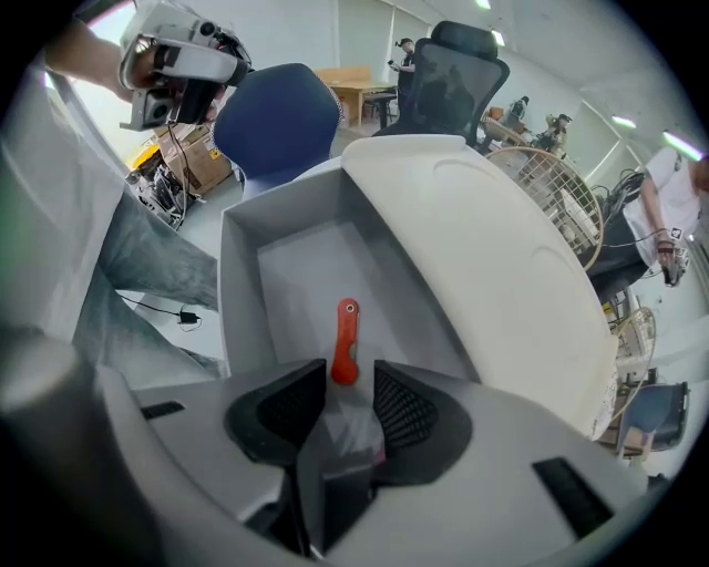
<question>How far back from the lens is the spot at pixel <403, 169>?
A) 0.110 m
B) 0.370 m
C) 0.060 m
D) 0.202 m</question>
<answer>A)</answer>
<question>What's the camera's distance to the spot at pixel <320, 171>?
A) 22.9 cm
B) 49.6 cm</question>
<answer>A)</answer>
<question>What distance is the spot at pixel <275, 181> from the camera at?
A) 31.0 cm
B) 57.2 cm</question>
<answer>B)</answer>
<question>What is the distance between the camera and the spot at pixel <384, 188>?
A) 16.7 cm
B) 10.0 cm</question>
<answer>B)</answer>
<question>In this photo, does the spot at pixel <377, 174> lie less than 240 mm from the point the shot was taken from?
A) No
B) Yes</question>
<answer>B)</answer>
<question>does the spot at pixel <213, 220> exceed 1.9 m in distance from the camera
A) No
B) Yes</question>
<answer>A)</answer>
